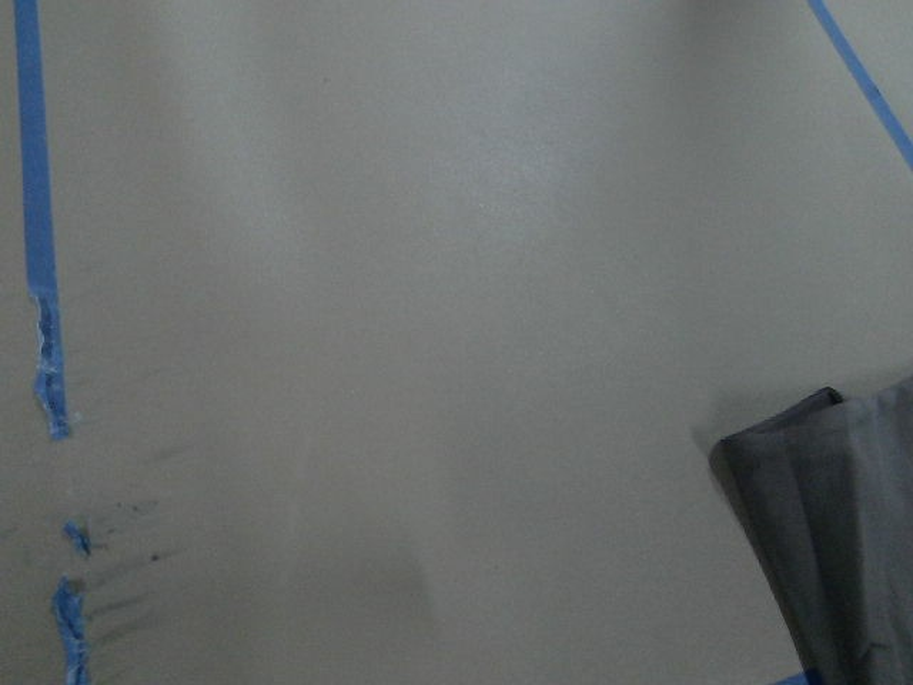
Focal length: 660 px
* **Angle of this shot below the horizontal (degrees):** 66 deg
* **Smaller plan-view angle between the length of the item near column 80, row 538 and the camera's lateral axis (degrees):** 49 deg
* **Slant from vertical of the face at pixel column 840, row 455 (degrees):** 88 deg
